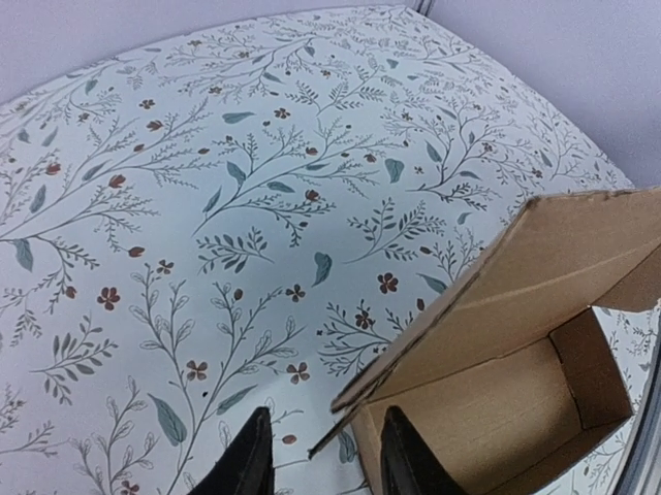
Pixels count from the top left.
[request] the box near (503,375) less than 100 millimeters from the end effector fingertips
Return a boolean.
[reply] false
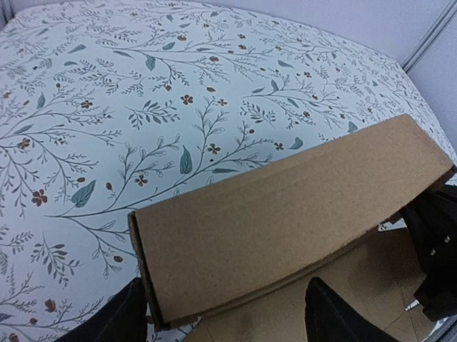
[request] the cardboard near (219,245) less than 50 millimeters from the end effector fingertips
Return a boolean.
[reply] true
